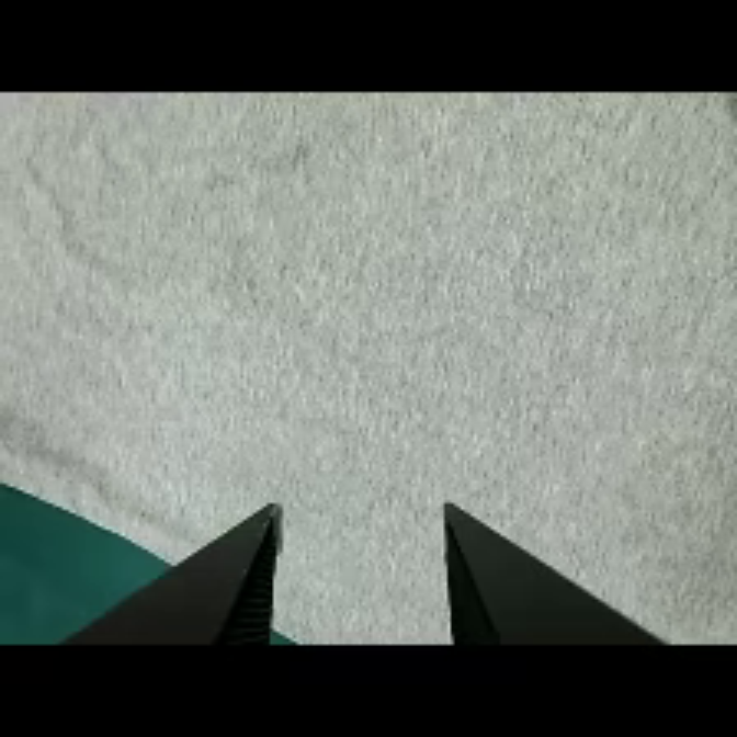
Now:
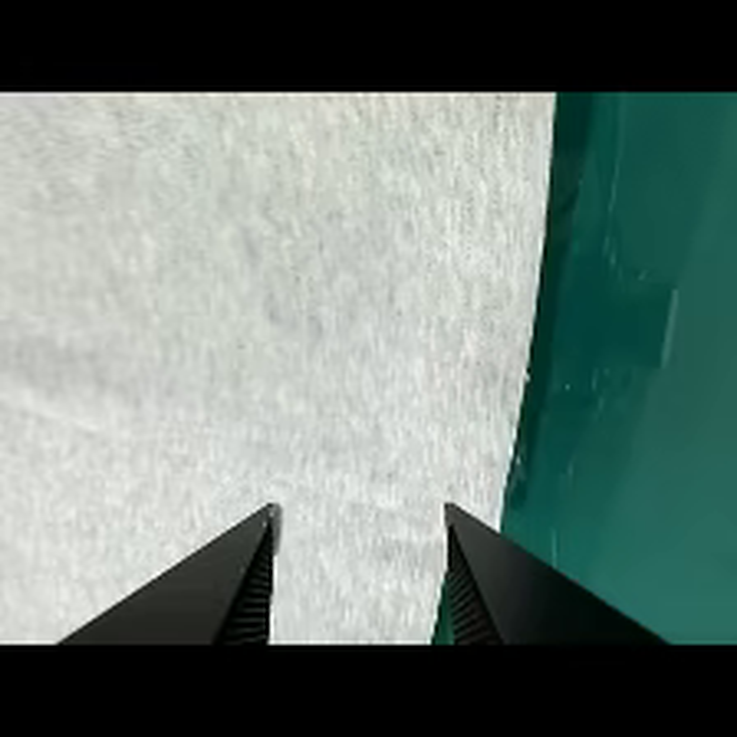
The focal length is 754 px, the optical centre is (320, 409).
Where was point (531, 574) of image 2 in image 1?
on the gripper
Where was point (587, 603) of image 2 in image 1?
on the gripper
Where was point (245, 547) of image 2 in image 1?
on the gripper
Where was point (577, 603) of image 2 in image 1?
on the gripper
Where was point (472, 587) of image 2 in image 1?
on the gripper
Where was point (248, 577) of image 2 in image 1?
on the gripper
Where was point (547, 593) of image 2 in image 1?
on the gripper
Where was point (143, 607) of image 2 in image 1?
on the gripper
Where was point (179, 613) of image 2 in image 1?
on the gripper
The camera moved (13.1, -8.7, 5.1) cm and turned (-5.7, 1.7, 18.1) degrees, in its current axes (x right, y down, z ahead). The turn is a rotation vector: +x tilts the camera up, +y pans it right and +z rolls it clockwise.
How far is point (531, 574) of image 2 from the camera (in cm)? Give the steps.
Same point in image 1: it moves with the camera, so can't triangulate
Depth ≈ 12.6 cm
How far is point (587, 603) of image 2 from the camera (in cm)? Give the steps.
Same point in image 1: it moves with the camera, so can't triangulate
Depth ≈ 11.5 cm
